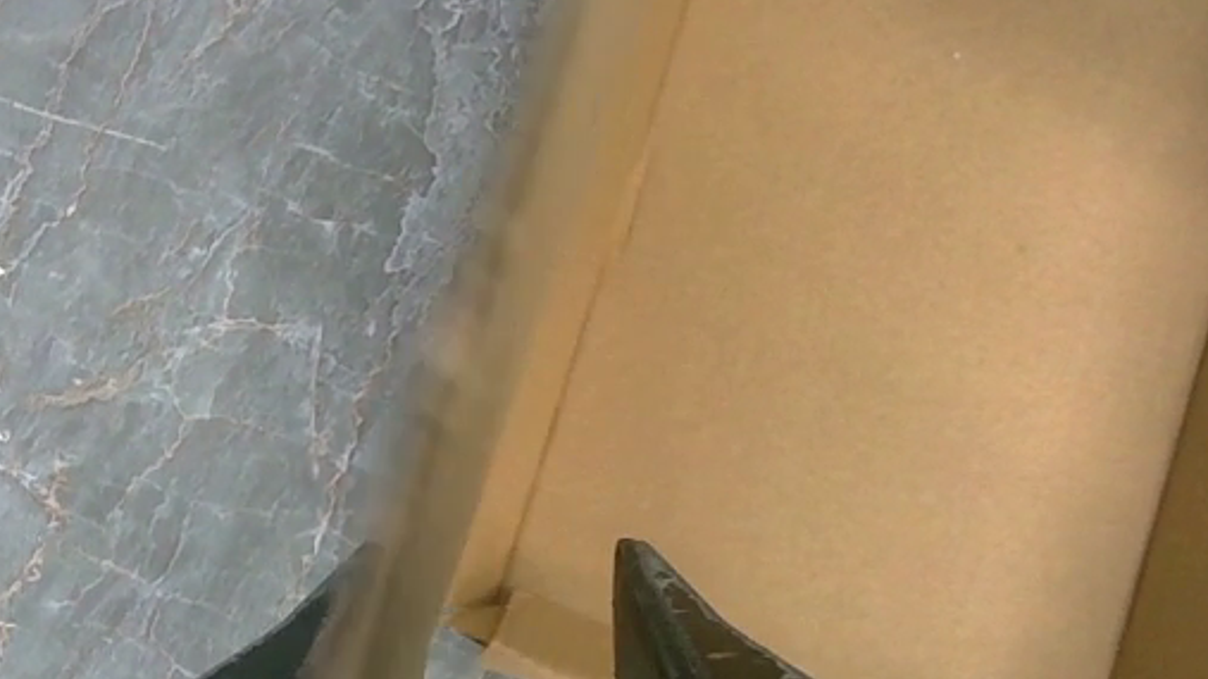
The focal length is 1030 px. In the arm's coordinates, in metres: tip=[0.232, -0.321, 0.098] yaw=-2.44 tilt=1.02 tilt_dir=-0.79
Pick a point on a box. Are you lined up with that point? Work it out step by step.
Box: pixel (939, 175)
Spot straight below the gripper: (558, 570)
Offset right in the picture ≈ 0.088 m
Offset up in the picture ≈ 0.087 m
Picture right, in the arm's axes = (cos(yaw), sin(yaw)) = (cos(-2.44), sin(-2.44)) = (-0.764, -0.645)
Picture up, in the arm's axes = (-sin(yaw), cos(yaw)) = (0.645, -0.764)
Move = offset right · picture right + offset up · picture up = 0.088 · (-0.764, -0.645) + 0.087 · (0.645, -0.764) = (-0.011, -0.123) m
Target = tip + move = (0.232, -0.321) + (-0.011, -0.123) = (0.221, -0.444) m
Length of the move = √((-0.011)² + (-0.123)²) = 0.123 m
Lined up (within 0.02 m)? 0.123 ≥ 0.02, so no
